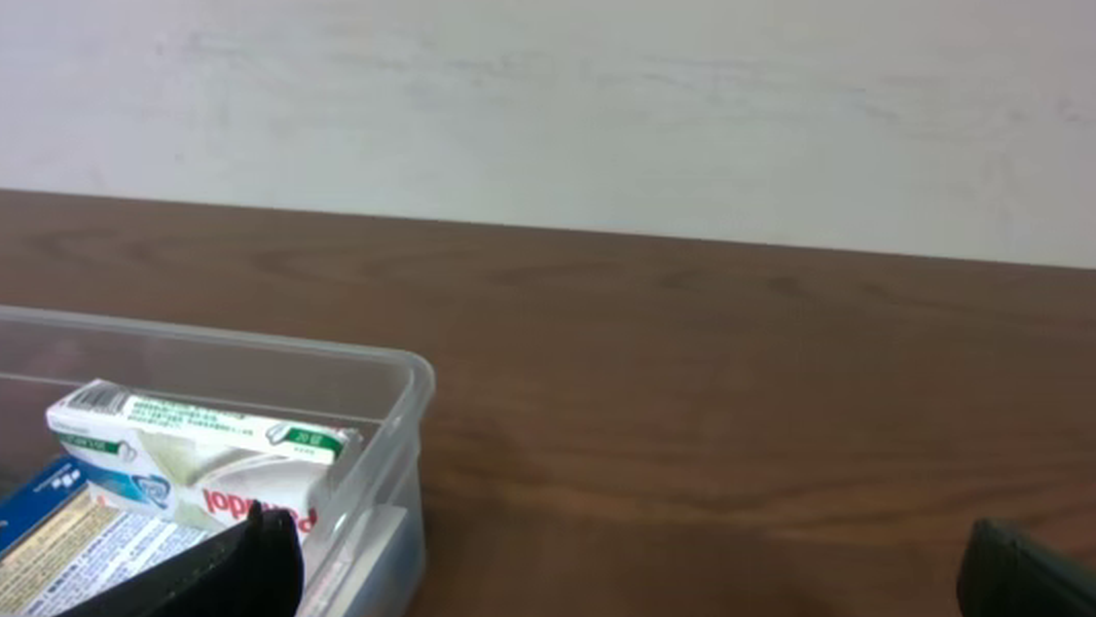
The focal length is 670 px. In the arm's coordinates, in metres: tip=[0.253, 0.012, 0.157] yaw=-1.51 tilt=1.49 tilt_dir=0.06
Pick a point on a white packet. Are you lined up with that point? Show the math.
White packet: at (194, 441)
Going straight down, the gripper lands: below the image
Offset right in the image: about -0.159 m
Offset up in the image: about 0.123 m
Image right, in the arm's axes = (cos(yaw), sin(yaw)) = (cos(-1.51), sin(-1.51)) = (0.061, -0.998)
Image up, in the arm's axes = (-sin(yaw), cos(yaw)) = (0.998, 0.061)
Move = offset right * image right + offset up * image up = -0.159 * (0.061, -0.998) + 0.123 * (0.998, 0.061) = (0.113, 0.166) m
Target = tip + move = (0.253, 0.012) + (0.113, 0.166) = (0.366, 0.178) m
Length of the move = sqrt(0.113^2 + 0.166^2) = 0.201 m
Lined up (within 0.02 m)? 0.201 >= 0.02, so no
